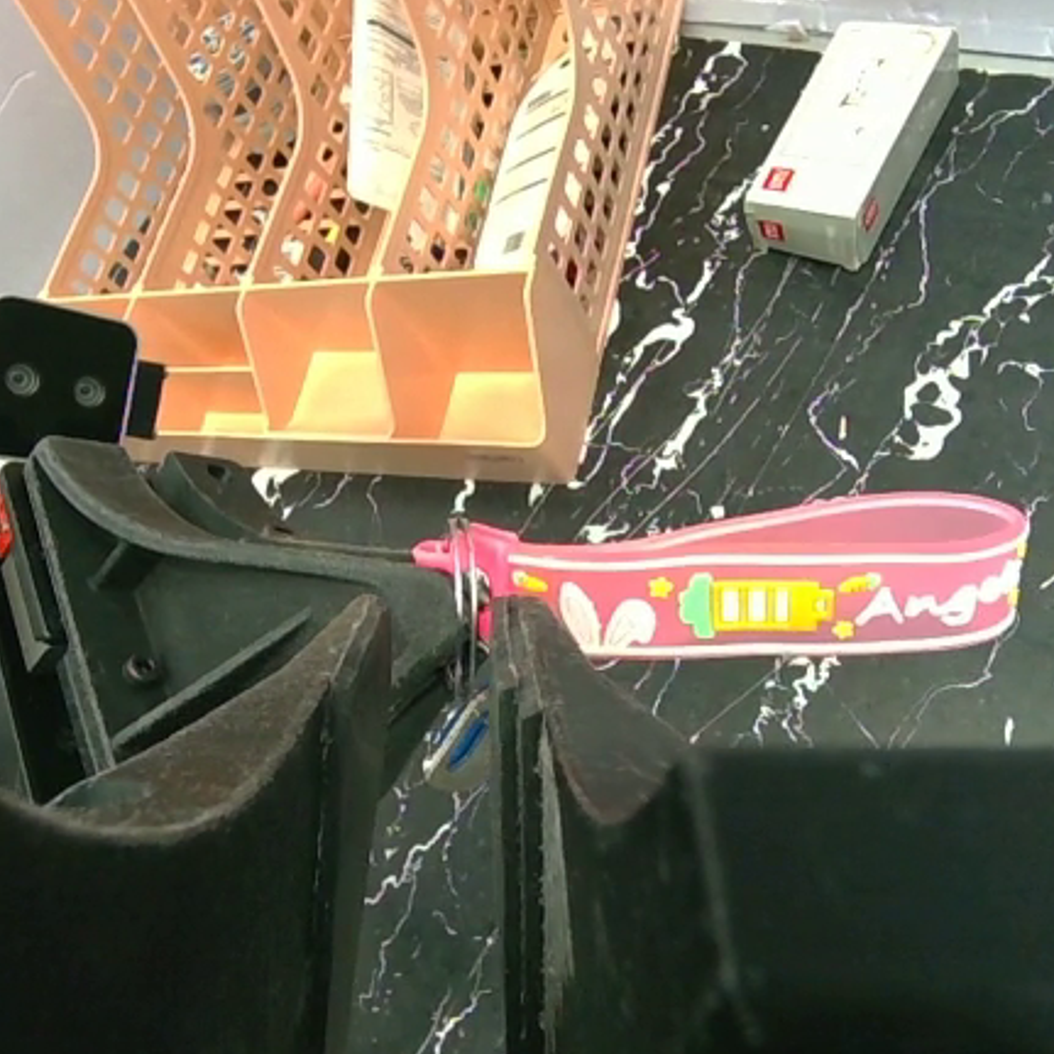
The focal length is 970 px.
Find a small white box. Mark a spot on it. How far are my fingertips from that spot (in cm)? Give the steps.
Where the fingertips would meet: pixel (438, 611), depth ≈ 14.9 cm
Small white box: pixel (849, 145), depth ≈ 43.4 cm
Ahead = object depth − fingertip depth = 43.4 − 14.9 = 28.5 cm
Right of the fingertips ≈ 17.1 cm
Down from the fingertips ≈ -17.9 cm
Distance = √(ahead² + right² + down²) = √(28.5² + 17.1² + (-17.9)²) = 37.8 cm
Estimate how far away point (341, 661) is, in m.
0.114
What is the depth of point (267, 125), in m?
0.614
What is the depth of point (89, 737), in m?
0.188
